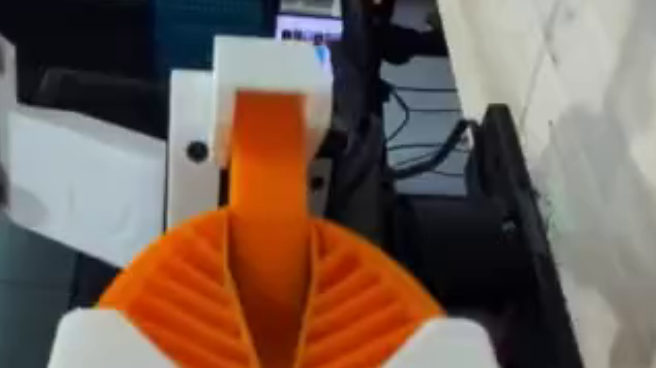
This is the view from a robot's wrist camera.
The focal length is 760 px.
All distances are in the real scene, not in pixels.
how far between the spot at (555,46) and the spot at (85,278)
The vector from the spot at (555,46) to the spot at (85,278) has a length of 2.61 meters.
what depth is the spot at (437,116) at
The depth of the spot at (437,116) is 2.71 meters.
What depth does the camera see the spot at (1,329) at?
Measured from the camera, the spot at (1,329) is 2.65 meters away.
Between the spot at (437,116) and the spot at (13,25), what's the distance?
The distance from the spot at (437,116) to the spot at (13,25) is 1.80 meters.
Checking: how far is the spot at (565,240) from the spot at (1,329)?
Between the spot at (565,240) and the spot at (1,329), the distance is 2.65 meters.
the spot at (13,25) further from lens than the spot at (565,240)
Yes.
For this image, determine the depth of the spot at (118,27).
The depth at the spot at (118,27) is 3.16 meters.
